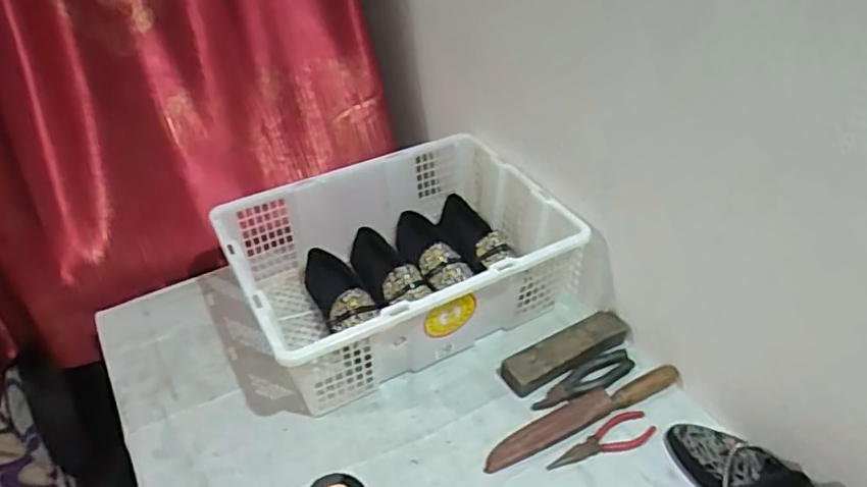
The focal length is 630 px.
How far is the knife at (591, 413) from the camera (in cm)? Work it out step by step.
Opposite edges: (486, 460), (674, 366)
Physical size across the line of sight ≈ 28.5 cm
Apparent size = √((674 − 486)² + (460 − 366)²) = 210 px
Depth = focal length × physical size ÷ apparent size = 630 × 28.5 ÷ 210 = 85.5 cm
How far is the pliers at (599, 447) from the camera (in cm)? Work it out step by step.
Opposite edges: (548, 464), (649, 439)
Physical size across the line of sight ≈ 13.7 cm
Apparent size = √((649 − 548)² + (464 − 439)²) = 104 px
Depth = focal length × physical size ÷ apparent size = 630 × 13.7 ÷ 104 = 83.0 cm
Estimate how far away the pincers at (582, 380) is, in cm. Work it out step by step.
Opposite edges: (530, 408), (629, 358)
Physical size across the line of sight ≈ 15.9 cm
Apparent size = √((629 − 530)² + (408 − 358)²) = 111 px
Depth = focal length × physical size ÷ apparent size = 630 × 15.9 ÷ 111 = 90.2 cm
